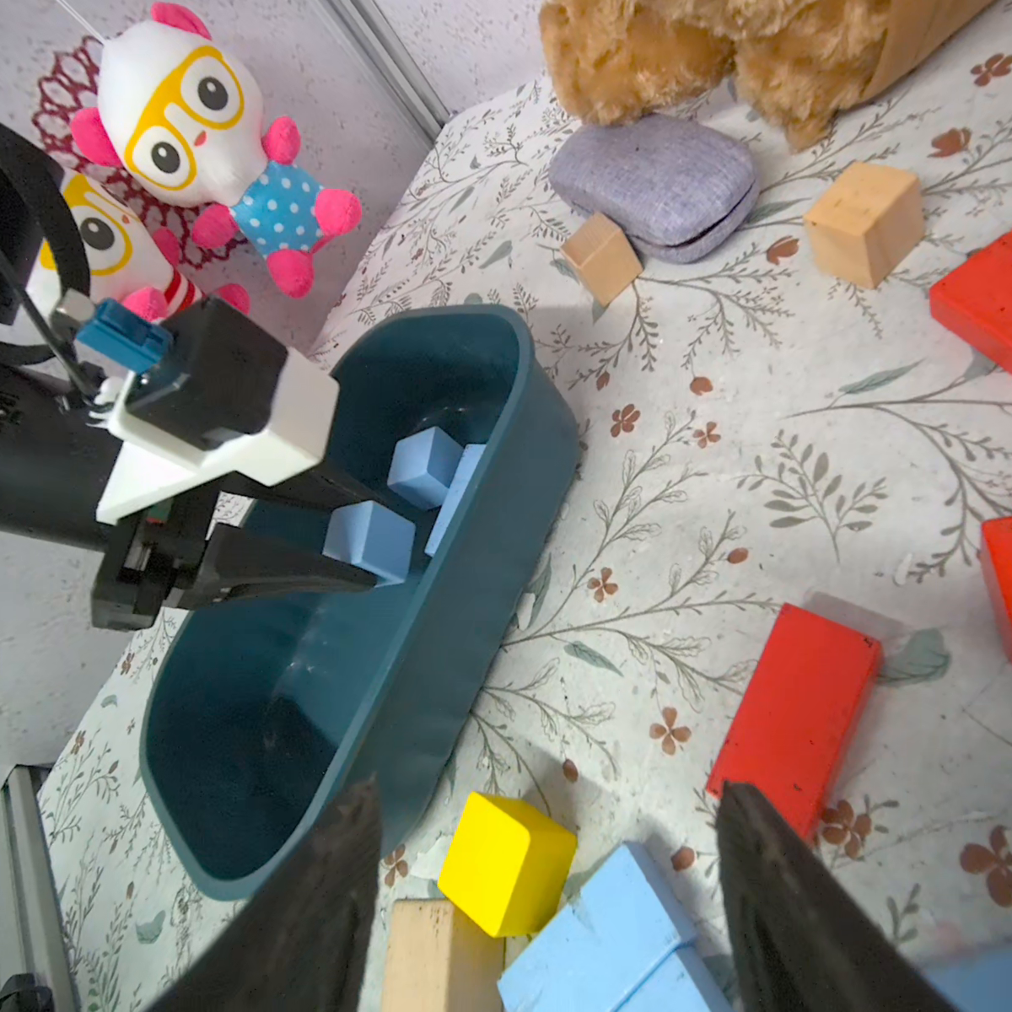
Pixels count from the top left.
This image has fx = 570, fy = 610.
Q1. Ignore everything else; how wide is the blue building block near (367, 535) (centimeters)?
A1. 2.8 centimeters

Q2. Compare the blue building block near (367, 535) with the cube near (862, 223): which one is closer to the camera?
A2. Should be the cube.

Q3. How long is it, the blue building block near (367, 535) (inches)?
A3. I'd guess 1.7 inches.

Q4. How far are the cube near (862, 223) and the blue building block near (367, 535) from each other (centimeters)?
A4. Best guess: 23.7 centimeters.

